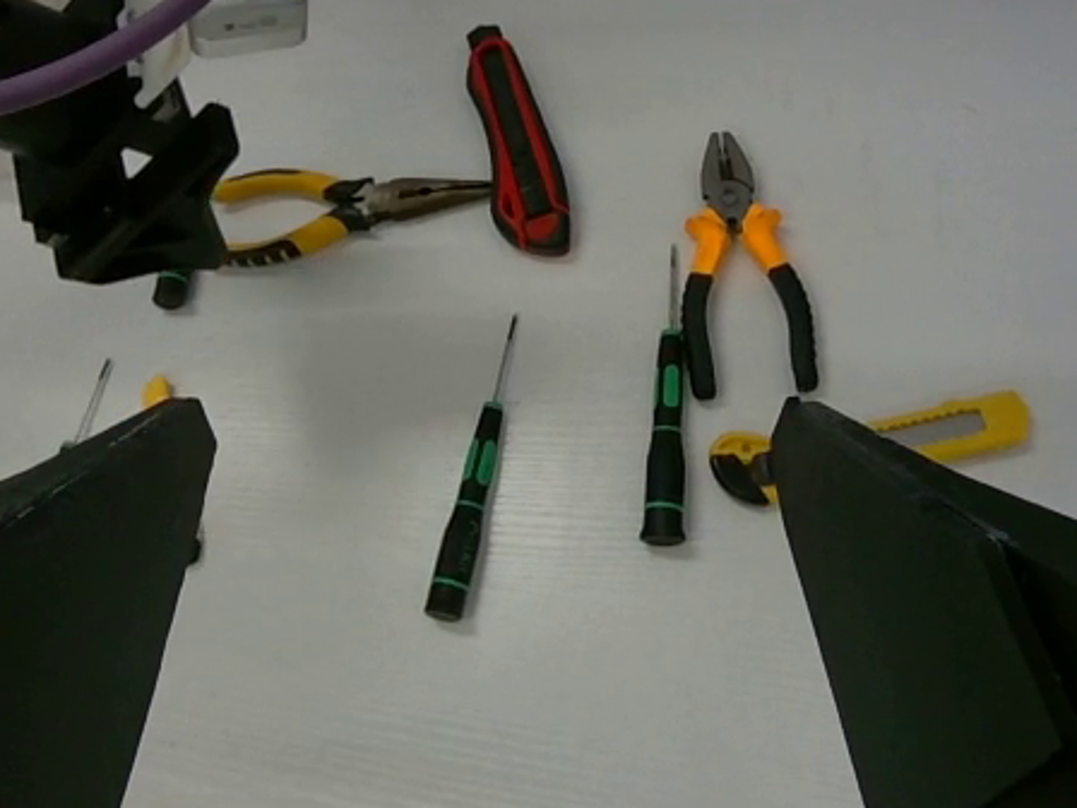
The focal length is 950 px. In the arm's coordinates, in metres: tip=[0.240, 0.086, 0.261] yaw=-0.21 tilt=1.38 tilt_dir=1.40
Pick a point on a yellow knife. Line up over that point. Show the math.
Yellow knife: at (914, 426)
Going straight down, the gripper lands at: (648, 663)
Error right in the picture ≈ 0.115 m
Error up in the picture ≈ 0.087 m
Picture right, in the arm's axes = (cos(yaw), sin(yaw)) = (cos(-0.21), sin(-0.21)) = (0.978, -0.208)
Picture up, in the arm's axes = (-sin(yaw), cos(yaw)) = (0.208, 0.978)
Move = error right × picture right + error up × picture up = 0.115 × (0.978, -0.208) + 0.087 × (0.208, 0.978) = (0.131, 0.061) m
Target = tip + move = (0.240, 0.086) + (0.131, 0.061) = (0.371, 0.147) m
Length of the move = √(0.131² + 0.061²) = 0.145 m
Lined up already (within 0.02 m)? 0.145 ≥ 0.02, so no
